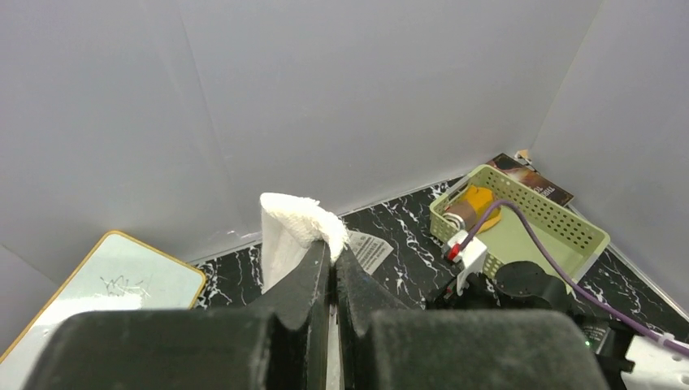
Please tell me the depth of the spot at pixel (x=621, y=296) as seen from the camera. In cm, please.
Maybe 68.6cm.
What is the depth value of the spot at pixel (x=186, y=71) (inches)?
Around 21.1in.
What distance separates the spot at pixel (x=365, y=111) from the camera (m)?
That's 0.700m.
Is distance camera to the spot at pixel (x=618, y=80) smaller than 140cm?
yes
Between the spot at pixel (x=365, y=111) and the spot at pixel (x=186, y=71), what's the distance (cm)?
Around 33.1cm.
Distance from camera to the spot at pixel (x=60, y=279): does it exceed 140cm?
no
